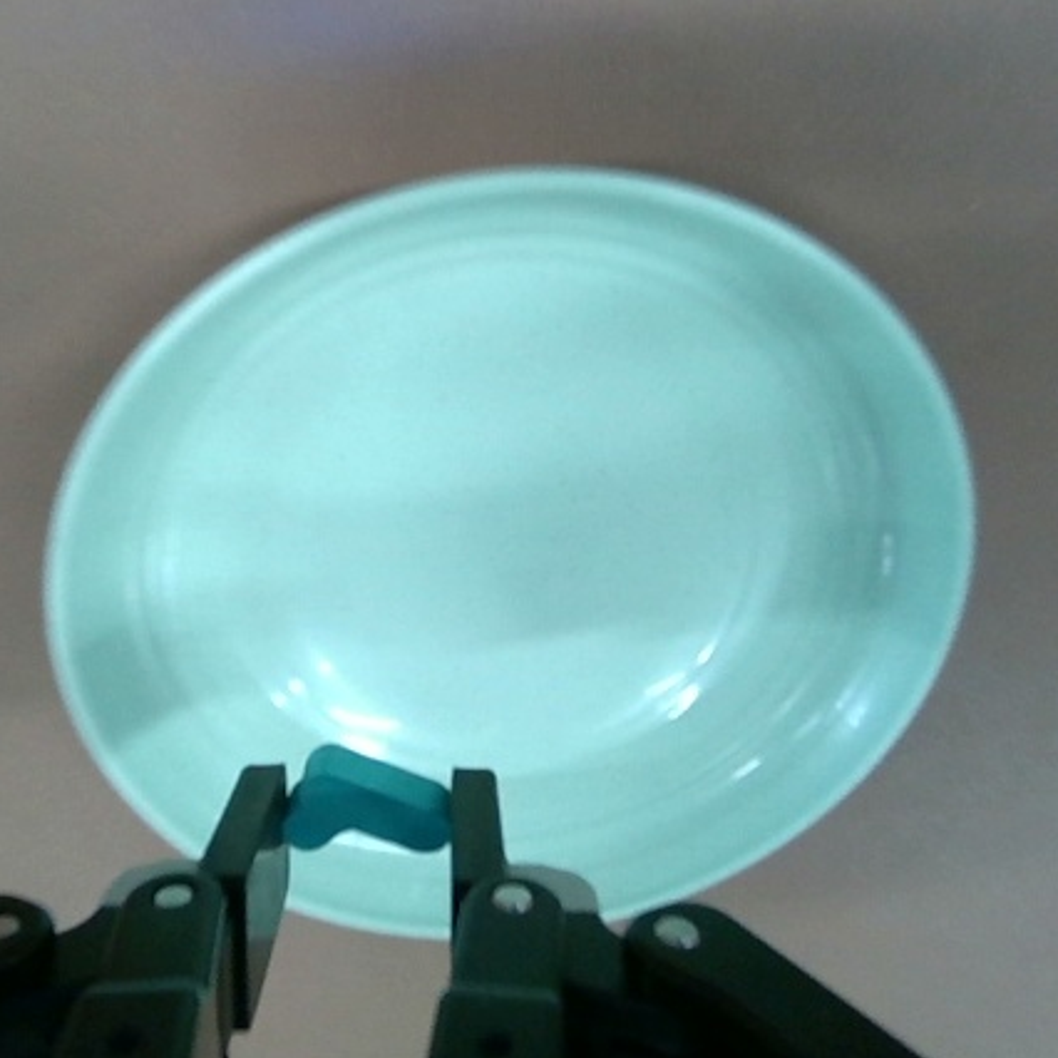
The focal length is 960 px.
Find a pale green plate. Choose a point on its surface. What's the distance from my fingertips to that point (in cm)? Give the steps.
Where the fingertips would meet: at (372, 825), depth ≈ 16.4 cm
Pale green plate: at (555, 478), depth ≈ 21.5 cm
Ahead = object depth - fingertip depth = 21.5 - 16.4 = 5.1 cm
Right of the fingertips ≈ 3.7 cm
Down from the fingertips ≈ -5.9 cm
Straight-line distance = √(ahead² + right² + down²) = √(5.1² + 3.7² + (-5.9)²) = 8.6 cm
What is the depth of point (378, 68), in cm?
17.6
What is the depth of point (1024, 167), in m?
0.19
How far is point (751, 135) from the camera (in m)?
0.19
